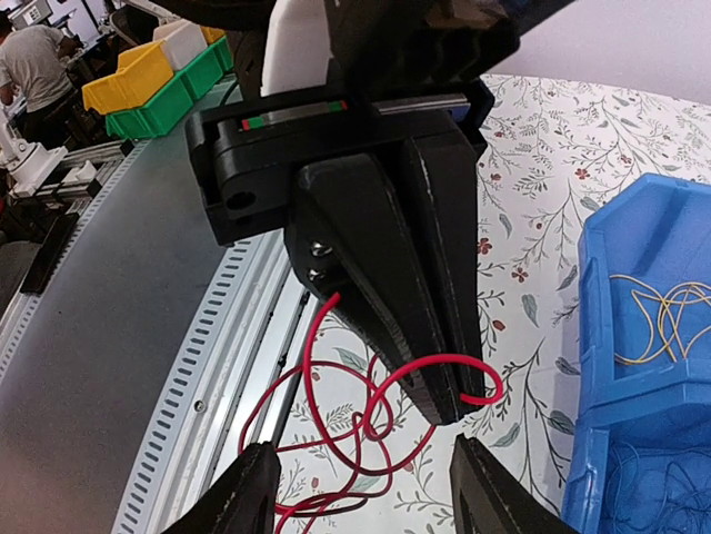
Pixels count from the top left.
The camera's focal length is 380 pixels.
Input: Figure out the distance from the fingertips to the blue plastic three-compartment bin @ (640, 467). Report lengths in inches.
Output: 9.7 inches
